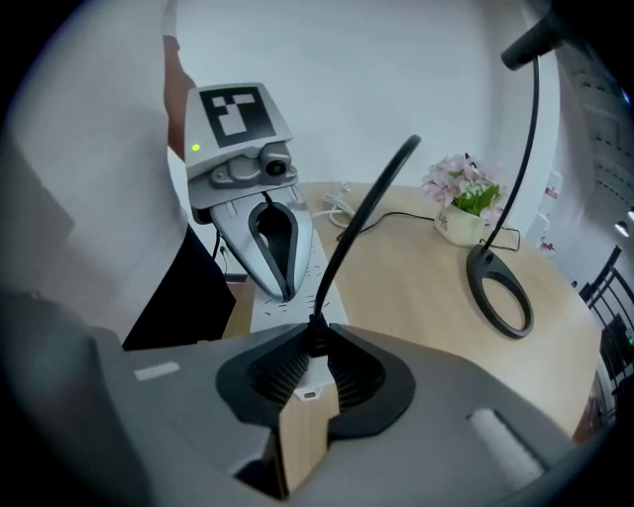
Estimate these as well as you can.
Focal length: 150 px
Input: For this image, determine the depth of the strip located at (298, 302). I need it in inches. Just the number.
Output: 5.7
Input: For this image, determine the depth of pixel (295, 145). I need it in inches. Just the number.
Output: 23.7
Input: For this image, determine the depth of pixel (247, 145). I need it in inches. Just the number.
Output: 3.8
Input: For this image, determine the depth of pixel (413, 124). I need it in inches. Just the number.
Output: 20.4
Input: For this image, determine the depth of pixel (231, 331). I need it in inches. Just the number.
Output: 5.7
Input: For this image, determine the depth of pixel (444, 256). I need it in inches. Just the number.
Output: 9.5
